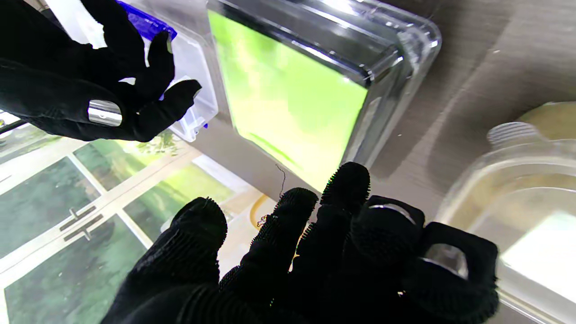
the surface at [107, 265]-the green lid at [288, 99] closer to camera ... the green lid at [288, 99]
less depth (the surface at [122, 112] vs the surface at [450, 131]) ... the surface at [122, 112]
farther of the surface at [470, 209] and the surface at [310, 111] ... the surface at [310, 111]
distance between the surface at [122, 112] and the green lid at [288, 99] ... 10.1 centimetres
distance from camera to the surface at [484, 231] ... 12.6 centimetres
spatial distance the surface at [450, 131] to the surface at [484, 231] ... 7.3 centimetres
